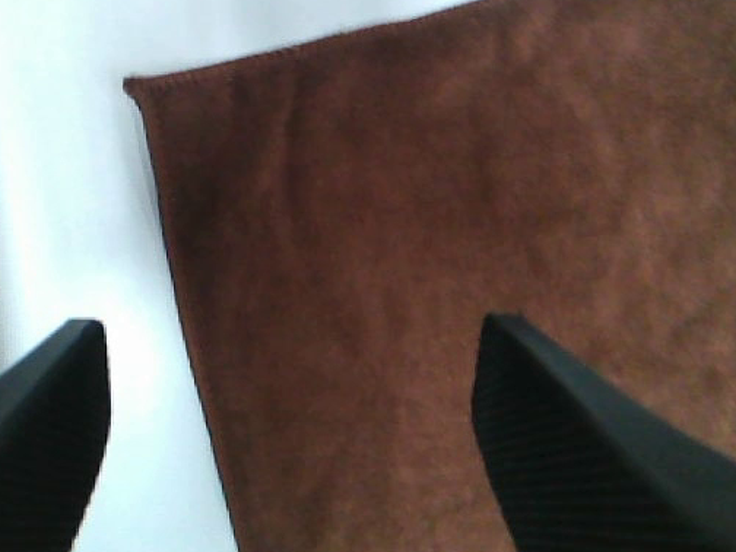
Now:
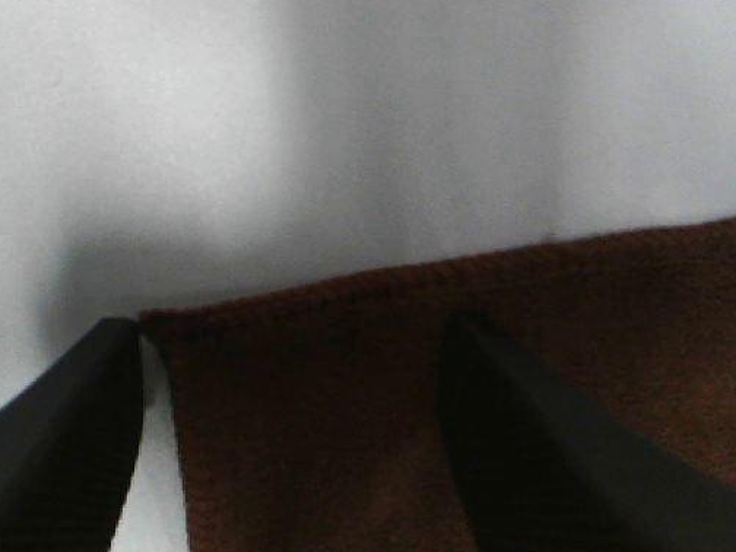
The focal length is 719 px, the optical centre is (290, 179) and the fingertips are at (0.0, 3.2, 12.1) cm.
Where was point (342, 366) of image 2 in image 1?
[236, 108]
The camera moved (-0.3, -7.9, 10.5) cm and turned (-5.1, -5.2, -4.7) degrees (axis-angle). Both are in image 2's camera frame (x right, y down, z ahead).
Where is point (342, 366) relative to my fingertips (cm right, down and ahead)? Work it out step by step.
Same point in image 1: (236, 108)
Lens distortion: small
Without the rotation = (236, 108) rotated by (5.1, 5.2, 4.7) degrees = (310, 41)
Shift in y = 41 - 366 = -325 px
Pixels from centre = 41 - 179 = -138 px
Depth = (focal length × move down - pixels from centre × move ahead) / shift = (719 × (-7.9) - (-138) × 10.5) / (-325) = (-5680.1 - (-1449)) / (-325) = -4231.1 / (-325) = 13.0 cm
Right of the camera = (x - centre x) × depth / focal length = (342 - 290) × 13.0 / 719 = 0.9 cm
Down from the camera = (y - centre y) × depth / focal length = (366 - 179) × 13.0 / 719 = 3.4 cm
From the fingertips = (right, down, depth) - fingertips = (0.9, 3.4, 13.0) - (0.0, 3.2, 12.1) = (0.9, 0.2, 0.9) cm
Between the fingers? maybe
